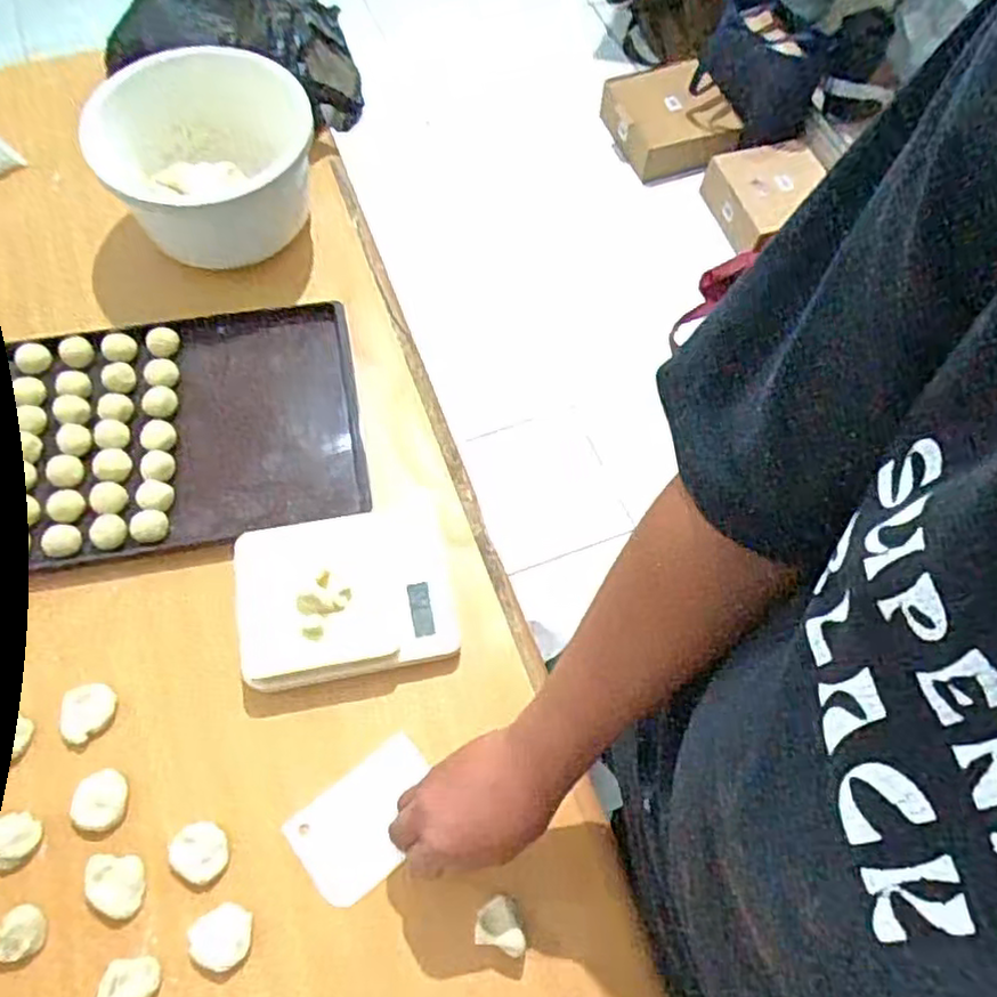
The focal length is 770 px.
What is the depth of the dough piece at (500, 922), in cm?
54.6
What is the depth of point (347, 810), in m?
0.587
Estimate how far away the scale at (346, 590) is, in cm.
64.4
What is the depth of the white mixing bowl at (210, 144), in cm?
80.2
